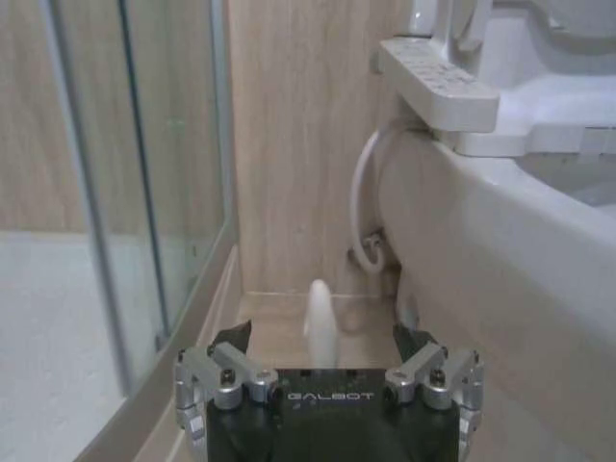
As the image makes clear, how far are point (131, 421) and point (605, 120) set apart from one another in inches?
27.20

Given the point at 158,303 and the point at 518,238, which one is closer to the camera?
the point at 518,238

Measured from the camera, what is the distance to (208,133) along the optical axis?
715mm

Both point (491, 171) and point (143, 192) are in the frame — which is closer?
point (491, 171)

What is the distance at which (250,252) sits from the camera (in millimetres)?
809

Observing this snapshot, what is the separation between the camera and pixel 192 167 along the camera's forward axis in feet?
2.274

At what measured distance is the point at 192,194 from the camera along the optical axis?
2.322 feet

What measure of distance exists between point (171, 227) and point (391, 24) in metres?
0.590

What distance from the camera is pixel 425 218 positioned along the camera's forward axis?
1.561 feet

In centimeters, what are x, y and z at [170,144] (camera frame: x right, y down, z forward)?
(-26.5, -12.8, 59.5)

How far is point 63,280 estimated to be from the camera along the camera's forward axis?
2.383ft

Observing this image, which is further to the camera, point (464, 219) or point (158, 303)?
point (158, 303)

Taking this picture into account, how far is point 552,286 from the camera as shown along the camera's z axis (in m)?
0.282

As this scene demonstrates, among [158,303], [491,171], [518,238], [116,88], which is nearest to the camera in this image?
[518,238]

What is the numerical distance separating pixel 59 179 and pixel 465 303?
978mm

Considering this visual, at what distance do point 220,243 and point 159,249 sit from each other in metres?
0.262

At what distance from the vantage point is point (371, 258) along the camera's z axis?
0.815 m

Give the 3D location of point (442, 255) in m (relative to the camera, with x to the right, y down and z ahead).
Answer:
(0.190, 0.023, 0.439)

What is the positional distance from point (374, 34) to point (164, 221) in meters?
0.554

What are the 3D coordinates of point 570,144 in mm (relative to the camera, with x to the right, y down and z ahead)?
(353, -90, 412)

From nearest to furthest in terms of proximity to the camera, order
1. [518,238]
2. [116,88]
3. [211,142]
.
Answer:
[518,238] → [116,88] → [211,142]

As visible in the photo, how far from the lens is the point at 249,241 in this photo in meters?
0.803

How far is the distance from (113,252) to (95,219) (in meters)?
0.045
